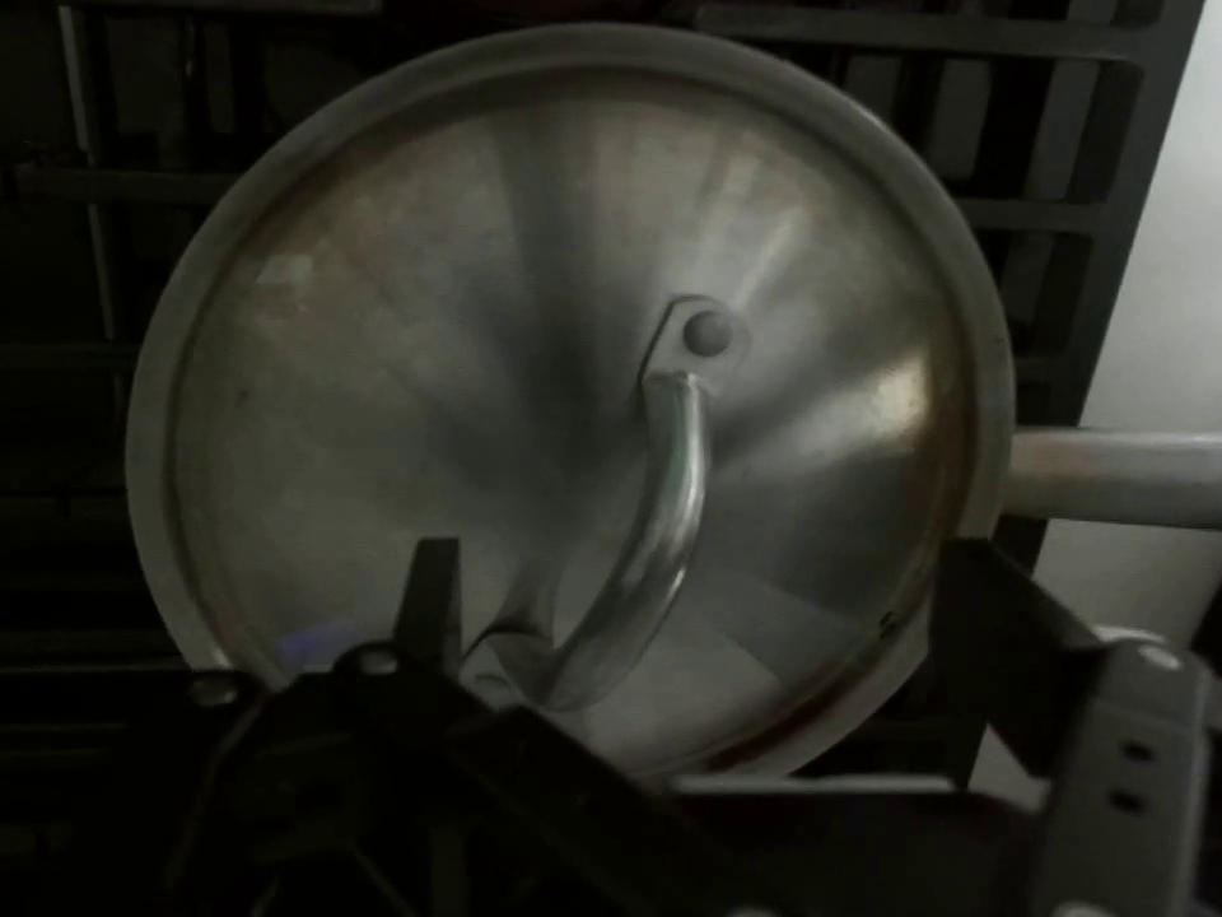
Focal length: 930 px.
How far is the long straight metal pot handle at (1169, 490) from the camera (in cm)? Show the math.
Physical size: about 2.2 cm
Endpoints: (1168, 526), (1171, 433)
Size in the image = sqrt((1171 - 1168)^2 + (526 - 433)^2) = 93 px
Depth = focal length * physical size / size in the image = 930 * 2.2 / 93 = 22.0 cm
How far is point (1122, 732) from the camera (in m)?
0.095
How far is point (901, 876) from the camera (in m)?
0.083
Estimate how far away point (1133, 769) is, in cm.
8.8
